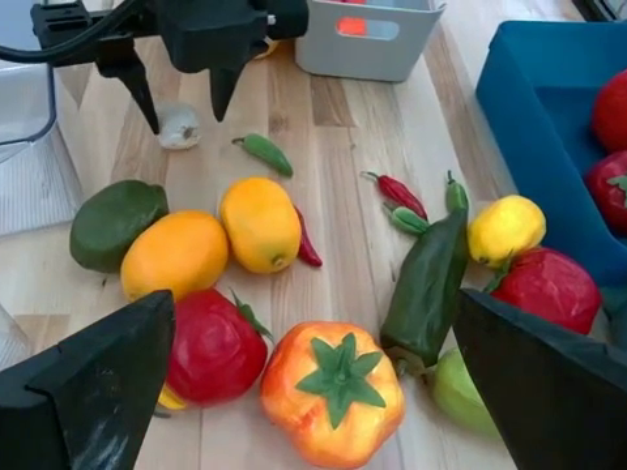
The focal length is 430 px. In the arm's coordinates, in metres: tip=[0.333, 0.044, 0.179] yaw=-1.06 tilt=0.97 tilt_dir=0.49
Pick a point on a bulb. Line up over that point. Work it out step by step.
Bulb: pixel (179, 127)
Where the gripper would land: (285, 426)
Error right in the picture ≈ -0.087 m
Error up in the picture ≈ 0.229 m
Picture right, in the arm's axes = (cos(yaw), sin(yaw)) = (cos(-1.06), sin(-1.06)) = (0.489, -0.872)
Picture up, in the arm's axes = (-sin(yaw), cos(yaw)) = (0.872, 0.489)
Move = error right × picture right + error up × picture up = -0.087 × (0.489, -0.872) + 0.229 × (0.872, 0.489) = (0.157, 0.188) m
Target = tip + move = (0.333, 0.044) + (0.157, 0.188) = (0.490, 0.232) m
Distance to move = √(0.157² + 0.188²) = 0.245 m
Lined up to begin with (within 0.02 m)? 0.245 ≥ 0.02, so no
